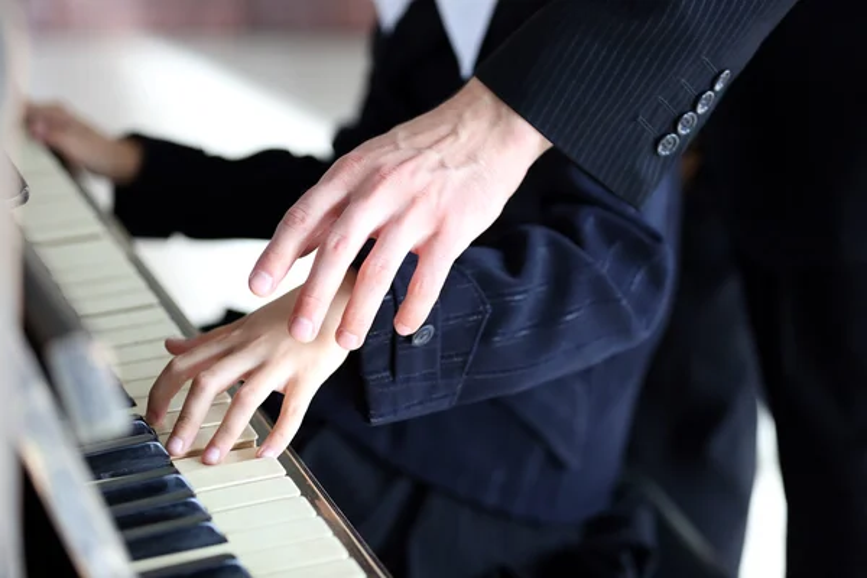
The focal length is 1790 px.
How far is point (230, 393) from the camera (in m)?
1.55
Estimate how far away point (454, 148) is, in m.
1.58
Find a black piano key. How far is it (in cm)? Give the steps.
Location: (171, 538)
Edge pixels: (126, 544), (224, 536)
Size in the image = sqrt((224 - 126)^2 + (544 - 536)^2) = 98 px
Real size ≈ 7.4 cm
Depth = focal length * real size / size in the image = 1790 * 7.4 / 98 = 135.2 cm
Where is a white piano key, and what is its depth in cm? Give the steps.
Location: (229, 470)
Edge pixels: (182, 474), (282, 467)
Size in the image = sqrt((282 - 182)^2 + (474 - 467)^2) = 100 px
Real size ≈ 8.1 cm
Depth = focal length * real size / size in the image = 1790 * 8.1 / 100 = 145.0 cm
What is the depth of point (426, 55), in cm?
205.0
